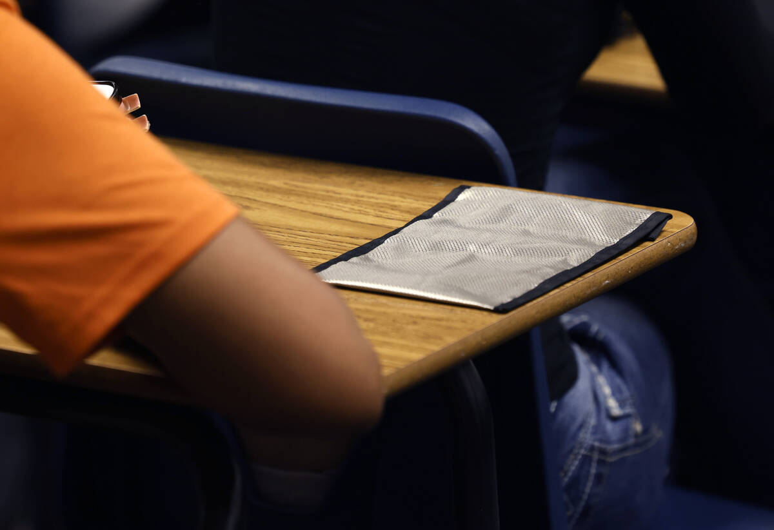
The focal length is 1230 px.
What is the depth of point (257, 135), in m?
1.122
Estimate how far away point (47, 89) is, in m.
0.680
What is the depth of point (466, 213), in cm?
95.7
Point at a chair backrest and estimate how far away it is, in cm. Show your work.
Location: (314, 121)
Edges: (91, 72), (509, 158)
Apparent span = sqrt((509 - 91)^2 + (158 - 72)^2) = 427 px
Actual span ≈ 37.4 cm
Distance = focal length * actual span / apparent span = 1230 * 37.4 / 427 = 107.7 cm
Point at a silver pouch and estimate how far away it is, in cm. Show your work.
Location: (494, 247)
Edges: (317, 272), (670, 216)
Apparent span = sqrt((670 - 317)^2 + (272 - 216)^2) = 357 px
Actual span ≈ 25.8 cm
Distance = focal length * actual span / apparent span = 1230 * 25.8 / 357 = 88.9 cm
